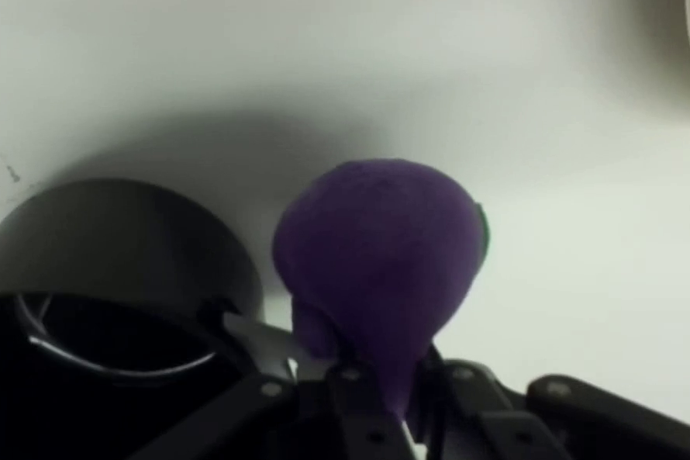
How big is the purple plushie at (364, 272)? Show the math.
Physical size ~ 6.1 cm
Edge pixels: (321, 357), (420, 164)
Size in the image = sqrt((420 - 321)**2 + (357 - 164)**2) = 217 px
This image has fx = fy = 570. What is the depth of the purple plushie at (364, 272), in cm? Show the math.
Distance = focal length * physical size / size in the image = 570 * 6.1 / 217 = 16.0 cm
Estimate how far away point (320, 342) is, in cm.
15.5
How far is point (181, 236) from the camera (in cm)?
19.1
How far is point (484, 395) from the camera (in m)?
0.119
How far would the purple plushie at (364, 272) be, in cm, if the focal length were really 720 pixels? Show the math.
Distance = focal length * physical size / size in the image = 720 * 6.1 / 217 = 20.2 cm
